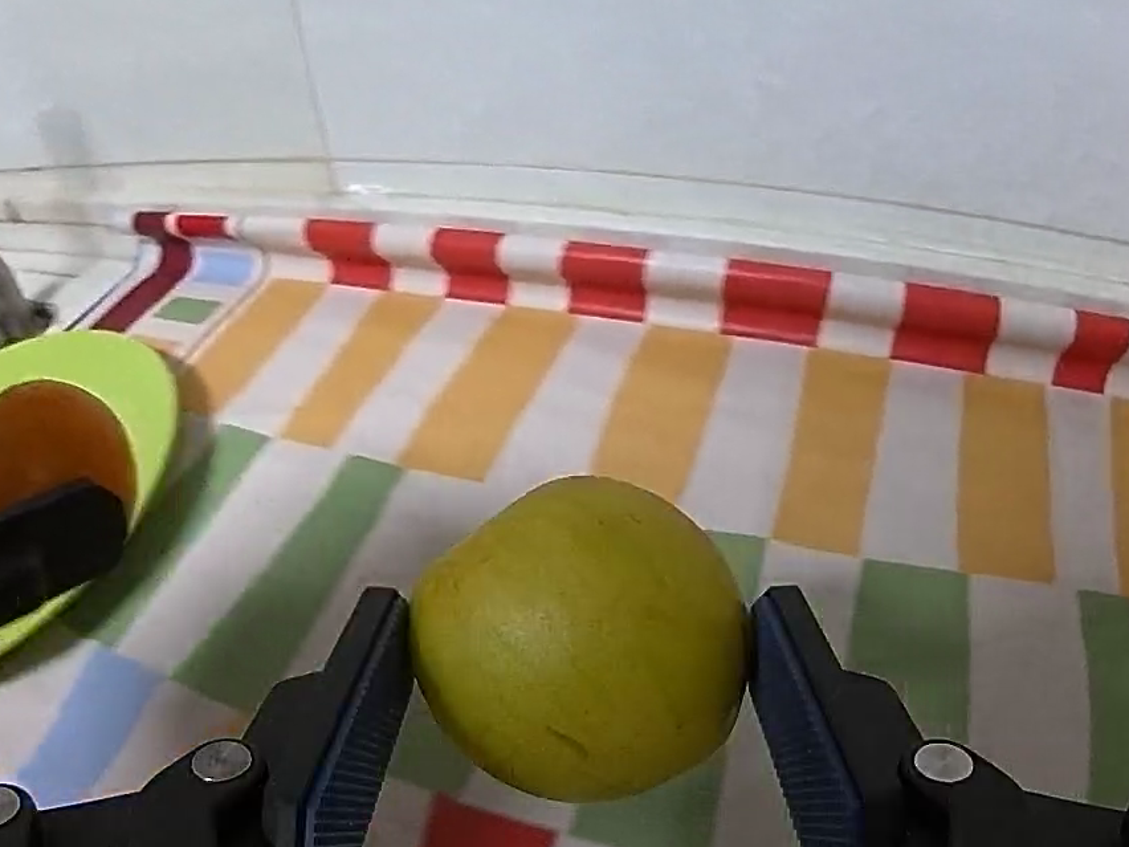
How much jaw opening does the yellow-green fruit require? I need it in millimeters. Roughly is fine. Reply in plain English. Around 46 mm across.
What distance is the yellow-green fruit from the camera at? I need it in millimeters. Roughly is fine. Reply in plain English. 100 mm.
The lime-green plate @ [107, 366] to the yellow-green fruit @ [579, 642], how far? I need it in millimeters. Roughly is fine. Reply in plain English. It's about 339 mm.
